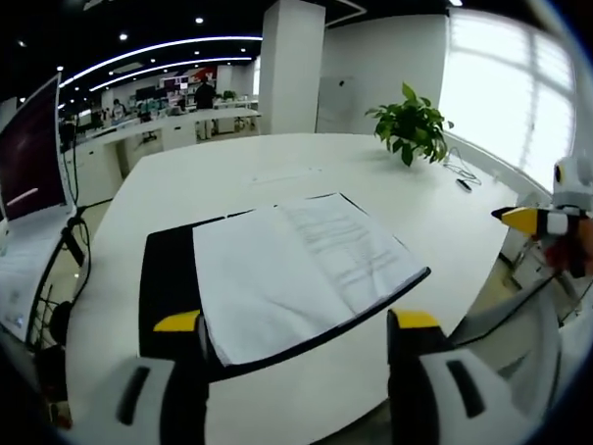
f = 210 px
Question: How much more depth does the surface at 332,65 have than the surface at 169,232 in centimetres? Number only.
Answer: 259.7

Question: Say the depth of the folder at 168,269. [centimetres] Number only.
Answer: 30.2

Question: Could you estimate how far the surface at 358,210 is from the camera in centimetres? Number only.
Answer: 47.2

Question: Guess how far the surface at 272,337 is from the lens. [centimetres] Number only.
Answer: 22.7

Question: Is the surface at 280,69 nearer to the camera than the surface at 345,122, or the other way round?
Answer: surface at 280,69

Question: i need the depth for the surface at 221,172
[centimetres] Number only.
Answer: 64.1

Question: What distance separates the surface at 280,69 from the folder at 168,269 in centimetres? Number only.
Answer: 286.5

